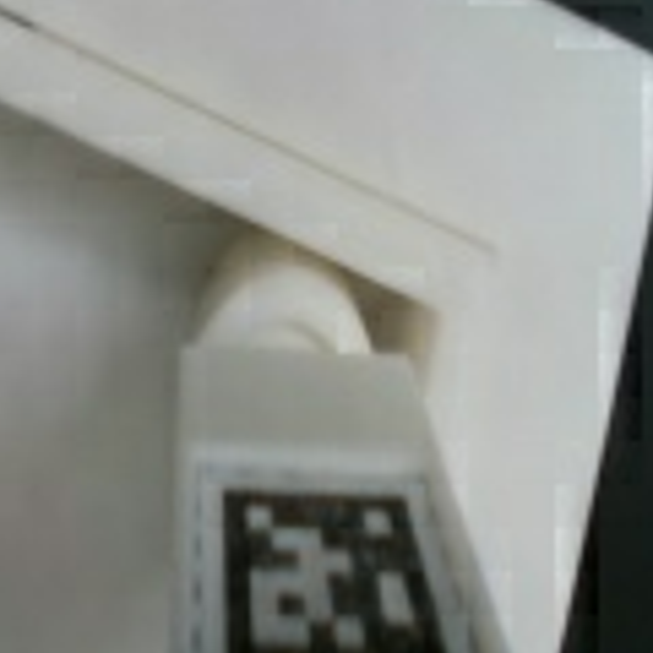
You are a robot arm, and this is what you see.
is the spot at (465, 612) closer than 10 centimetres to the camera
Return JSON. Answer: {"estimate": true}
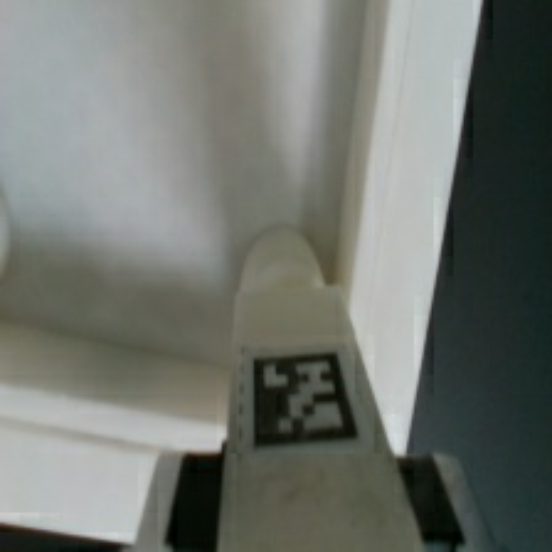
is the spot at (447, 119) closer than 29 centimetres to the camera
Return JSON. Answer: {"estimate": true}
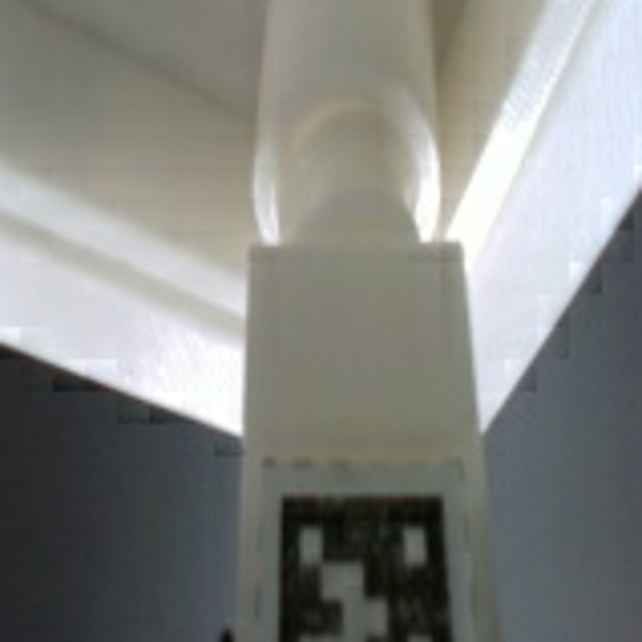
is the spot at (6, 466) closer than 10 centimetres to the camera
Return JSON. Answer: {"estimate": false}
